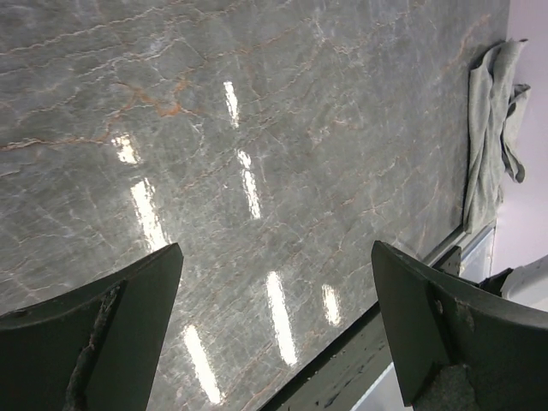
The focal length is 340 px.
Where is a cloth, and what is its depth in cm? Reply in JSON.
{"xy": [495, 103], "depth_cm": 53.7}
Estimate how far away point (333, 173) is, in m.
0.338
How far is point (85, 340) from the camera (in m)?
0.076
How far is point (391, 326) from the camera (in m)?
0.122
